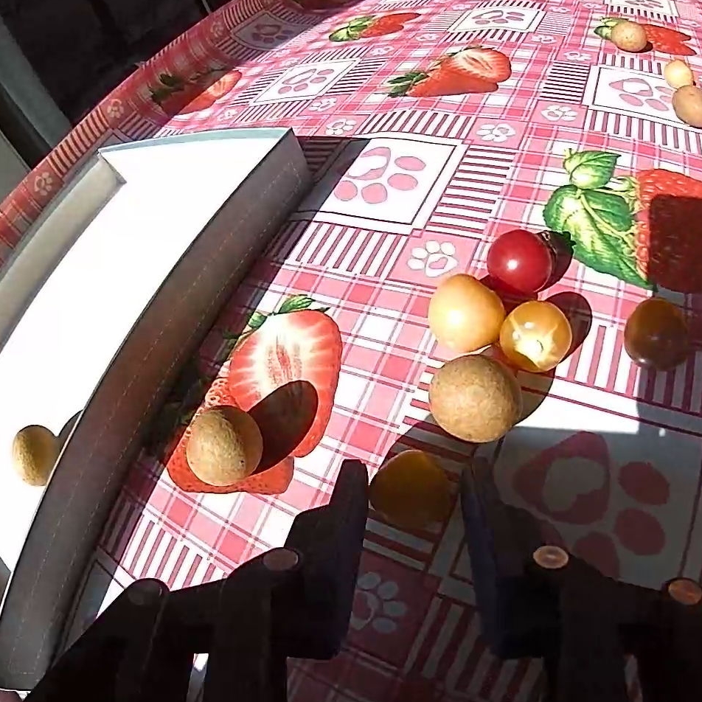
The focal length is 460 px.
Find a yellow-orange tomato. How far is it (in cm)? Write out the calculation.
Pixel: (535, 333)
Edges: (511, 312), (560, 361)
Apparent size = √((560 - 511)² + (361 - 312)²) = 69 px
Physical size ≈ 2.0 cm
Distance = focal length · physical size / apparent size = 460 · 2.0 / 69 = 13.3 cm
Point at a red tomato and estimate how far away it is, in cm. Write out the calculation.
Pixel: (519, 260)
Edges: (490, 246), (550, 275)
Apparent size = √((550 - 490)² + (275 - 246)²) = 67 px
Physical size ≈ 2.2 cm
Distance = focal length · physical size / apparent size = 460 · 2.2 / 67 = 15.1 cm
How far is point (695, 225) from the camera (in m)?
0.15
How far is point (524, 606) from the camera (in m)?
0.07
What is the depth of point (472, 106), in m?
0.23
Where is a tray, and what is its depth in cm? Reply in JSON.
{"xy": [85, 327], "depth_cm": 19.9}
